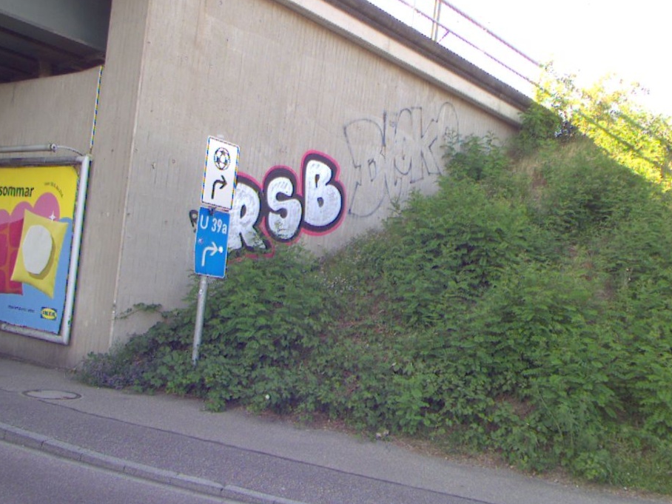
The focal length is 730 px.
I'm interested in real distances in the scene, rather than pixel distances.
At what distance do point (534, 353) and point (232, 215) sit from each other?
5.34m

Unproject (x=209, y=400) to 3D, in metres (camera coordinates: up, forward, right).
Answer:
(-1.86, 9.32, -1.66)

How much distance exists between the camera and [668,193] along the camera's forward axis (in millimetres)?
12286

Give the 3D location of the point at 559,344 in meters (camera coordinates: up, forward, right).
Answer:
(-1.07, 8.78, 2.67)

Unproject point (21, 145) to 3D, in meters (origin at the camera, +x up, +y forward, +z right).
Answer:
(1.71, 12.22, -5.27)

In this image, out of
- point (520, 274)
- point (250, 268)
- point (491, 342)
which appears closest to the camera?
point (491, 342)

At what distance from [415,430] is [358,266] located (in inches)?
187

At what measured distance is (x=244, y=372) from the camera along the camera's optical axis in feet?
30.9

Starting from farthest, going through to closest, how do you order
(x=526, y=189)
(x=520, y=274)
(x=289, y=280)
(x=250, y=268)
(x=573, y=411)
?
(x=526, y=189) → (x=289, y=280) → (x=250, y=268) → (x=520, y=274) → (x=573, y=411)

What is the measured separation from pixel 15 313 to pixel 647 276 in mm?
9564

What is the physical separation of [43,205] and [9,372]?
105 inches

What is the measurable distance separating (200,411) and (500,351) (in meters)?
3.80

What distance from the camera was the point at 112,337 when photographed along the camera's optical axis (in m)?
10.4

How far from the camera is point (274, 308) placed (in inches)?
455

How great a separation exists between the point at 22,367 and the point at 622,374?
8420mm

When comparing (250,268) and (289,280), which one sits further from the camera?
(289,280)

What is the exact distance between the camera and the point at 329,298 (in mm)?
11360

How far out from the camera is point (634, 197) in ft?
40.7

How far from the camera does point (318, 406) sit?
865 cm

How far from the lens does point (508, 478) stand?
24.3 feet

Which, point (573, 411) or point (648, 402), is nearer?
point (573, 411)

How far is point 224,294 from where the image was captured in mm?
10553

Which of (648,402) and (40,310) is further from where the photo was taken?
(40,310)
